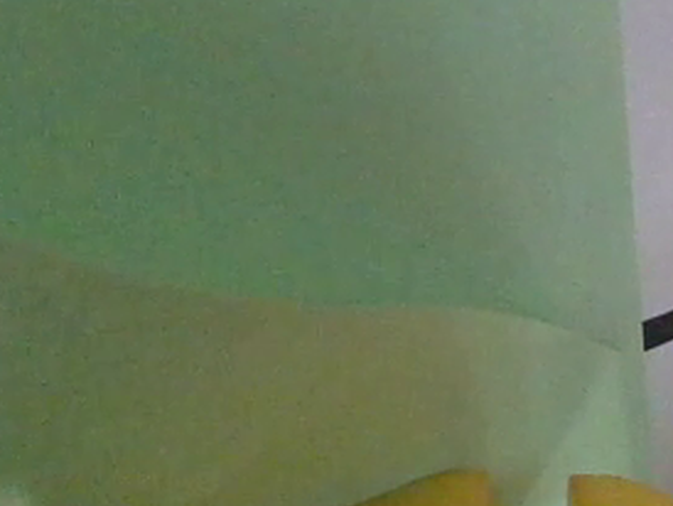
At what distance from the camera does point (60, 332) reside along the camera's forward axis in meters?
0.069

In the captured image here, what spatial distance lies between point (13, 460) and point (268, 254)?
0.022 metres

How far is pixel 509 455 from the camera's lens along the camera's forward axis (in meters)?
0.099

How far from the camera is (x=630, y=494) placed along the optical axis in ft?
0.271

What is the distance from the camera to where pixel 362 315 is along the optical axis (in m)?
0.083

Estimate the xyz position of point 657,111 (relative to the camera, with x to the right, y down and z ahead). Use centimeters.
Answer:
(3.5, -1.5, 10.1)

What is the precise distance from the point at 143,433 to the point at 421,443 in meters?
0.027

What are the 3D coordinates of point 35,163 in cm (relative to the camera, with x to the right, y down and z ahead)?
(-1.9, -0.6, 6.5)

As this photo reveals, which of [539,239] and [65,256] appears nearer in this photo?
[65,256]

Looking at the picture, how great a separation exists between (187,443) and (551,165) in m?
0.041

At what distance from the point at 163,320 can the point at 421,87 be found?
2.7cm

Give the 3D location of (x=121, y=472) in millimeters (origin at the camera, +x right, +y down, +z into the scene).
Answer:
(-15, 15, 74)

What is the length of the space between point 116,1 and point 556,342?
5.6 cm

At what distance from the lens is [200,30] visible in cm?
6.8

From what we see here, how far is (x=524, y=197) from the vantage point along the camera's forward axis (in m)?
0.090

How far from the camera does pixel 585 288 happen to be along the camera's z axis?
0.324 feet

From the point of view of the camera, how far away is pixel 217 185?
7.2cm

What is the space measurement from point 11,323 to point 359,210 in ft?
0.089

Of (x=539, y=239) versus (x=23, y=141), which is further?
(x=539, y=239)

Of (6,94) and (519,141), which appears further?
(519,141)

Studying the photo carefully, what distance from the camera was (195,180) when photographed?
0.071 m
